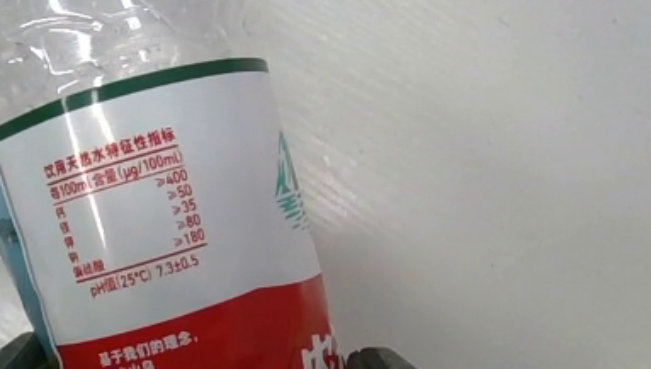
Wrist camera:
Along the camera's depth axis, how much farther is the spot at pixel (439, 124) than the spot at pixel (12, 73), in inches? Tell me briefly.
Looks like 5.4 inches.

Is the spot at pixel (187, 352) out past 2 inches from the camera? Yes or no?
yes

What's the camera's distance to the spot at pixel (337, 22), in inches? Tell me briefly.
Around 10.2 inches.

